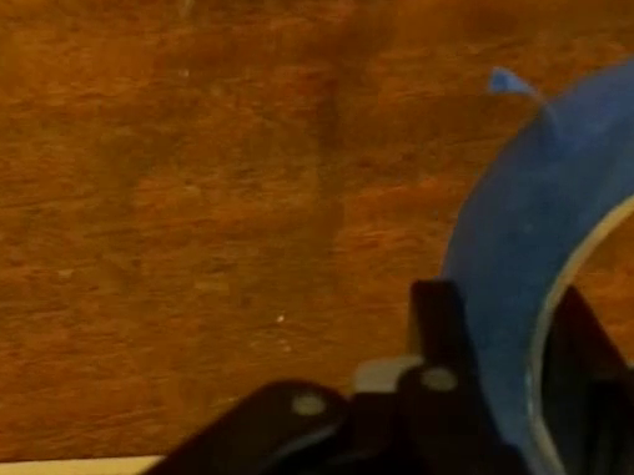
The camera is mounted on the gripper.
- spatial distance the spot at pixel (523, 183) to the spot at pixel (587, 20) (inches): 6.3
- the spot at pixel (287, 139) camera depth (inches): 11.3
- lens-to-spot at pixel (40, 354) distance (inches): 11.9
